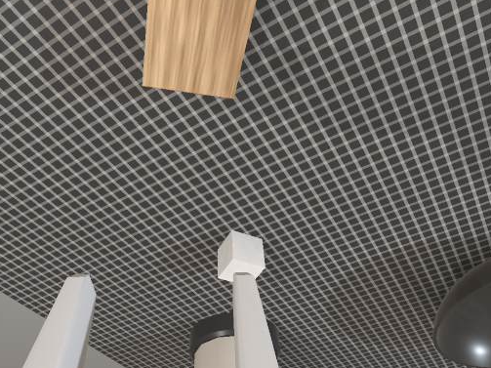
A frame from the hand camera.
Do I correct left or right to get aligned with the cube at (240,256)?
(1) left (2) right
(2) right
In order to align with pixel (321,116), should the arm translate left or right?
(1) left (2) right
(2) right
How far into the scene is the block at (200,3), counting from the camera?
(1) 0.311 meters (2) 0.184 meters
(2) 0.184 meters
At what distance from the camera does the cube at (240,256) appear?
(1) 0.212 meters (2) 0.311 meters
(2) 0.311 meters
